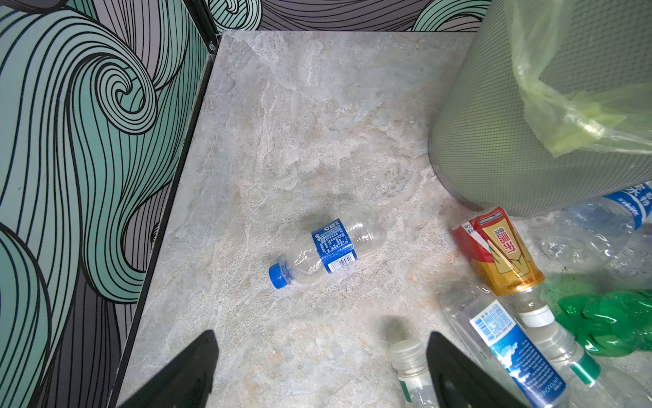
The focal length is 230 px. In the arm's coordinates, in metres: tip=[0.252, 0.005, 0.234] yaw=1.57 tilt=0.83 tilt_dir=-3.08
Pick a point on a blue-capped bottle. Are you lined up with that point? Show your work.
Blue-capped bottle: pixel (322, 251)
Where the gripper would land if lowered vertically: (329, 315)
Gap right in the image ~ -0.006 m
Gap up in the image ~ 0.070 m
Image right, in the arm's axes = (cos(yaw), sin(yaw)) = (cos(1.57), sin(1.57)) = (0.001, 1.000)
Image up, in the arm's axes = (-sin(yaw), cos(yaw)) = (-1.000, 0.001)
Move = gap right * image right + gap up * image up = -0.006 * (0.001, 1.000) + 0.070 * (-1.000, 0.001) = (-0.070, -0.006) m
New position = tip + move = (0.252, 0.005) + (-0.070, -0.006) = (0.182, -0.001) m
Distance to move = sqrt((-0.070)**2 + (-0.006)**2) = 0.070 m
Lined up (within 0.02 m)? 0.070 >= 0.02, so no
